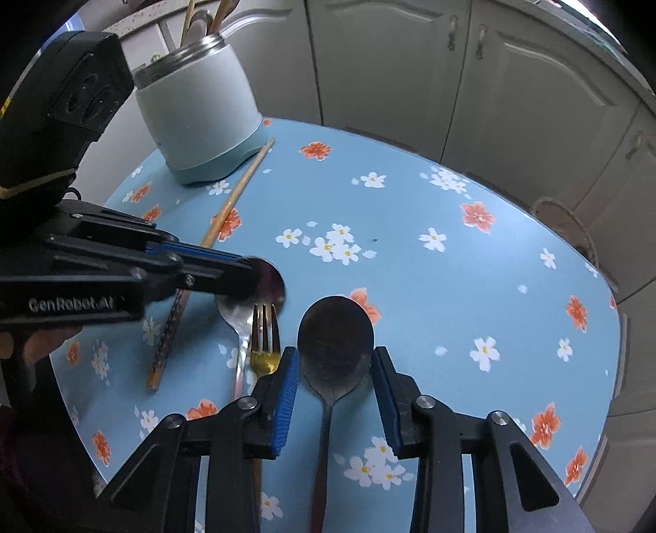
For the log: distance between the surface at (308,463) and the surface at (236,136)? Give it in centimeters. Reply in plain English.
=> The surface at (236,136) lies at a distance from the surface at (308,463) of about 24.1 centimeters.
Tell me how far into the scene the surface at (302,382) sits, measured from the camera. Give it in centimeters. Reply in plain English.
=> From the lens, the surface at (302,382) is about 12.8 centimeters away.
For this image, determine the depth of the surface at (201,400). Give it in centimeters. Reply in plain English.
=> The surface at (201,400) lies at roughly 12.6 centimeters from the camera.
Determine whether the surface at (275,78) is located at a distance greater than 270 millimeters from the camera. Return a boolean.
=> true
